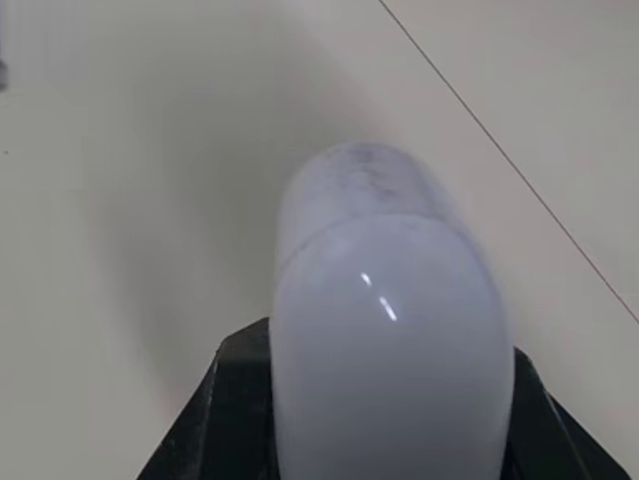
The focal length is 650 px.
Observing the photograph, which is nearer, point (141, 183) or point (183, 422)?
point (183, 422)

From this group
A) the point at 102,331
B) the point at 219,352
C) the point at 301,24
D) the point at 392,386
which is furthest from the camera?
the point at 301,24

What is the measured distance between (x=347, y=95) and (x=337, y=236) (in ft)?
0.713

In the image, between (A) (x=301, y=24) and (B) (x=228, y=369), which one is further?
(A) (x=301, y=24)

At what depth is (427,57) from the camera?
0.975ft

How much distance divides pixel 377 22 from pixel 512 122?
0.078 meters

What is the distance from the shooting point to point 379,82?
27.9 centimetres

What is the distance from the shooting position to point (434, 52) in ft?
0.985

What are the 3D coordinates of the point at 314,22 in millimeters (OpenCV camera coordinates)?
(-2, -97, 294)

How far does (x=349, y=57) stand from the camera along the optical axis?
11.20 inches

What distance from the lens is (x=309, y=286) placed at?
0.060 m

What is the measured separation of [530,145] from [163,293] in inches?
6.64

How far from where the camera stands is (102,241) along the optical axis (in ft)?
0.664

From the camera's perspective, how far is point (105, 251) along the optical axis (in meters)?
0.201

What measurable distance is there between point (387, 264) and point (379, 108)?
0.219 m

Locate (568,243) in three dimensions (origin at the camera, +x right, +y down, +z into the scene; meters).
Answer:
(0.096, 0.001, 0.249)

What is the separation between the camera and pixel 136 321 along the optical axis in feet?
0.621

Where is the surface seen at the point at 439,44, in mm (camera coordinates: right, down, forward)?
(55, -91, 304)

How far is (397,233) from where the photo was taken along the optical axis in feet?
0.200

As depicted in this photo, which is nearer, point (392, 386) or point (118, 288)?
point (392, 386)

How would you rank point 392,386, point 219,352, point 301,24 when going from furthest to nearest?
1. point 301,24
2. point 219,352
3. point 392,386

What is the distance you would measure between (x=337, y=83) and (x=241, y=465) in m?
0.229
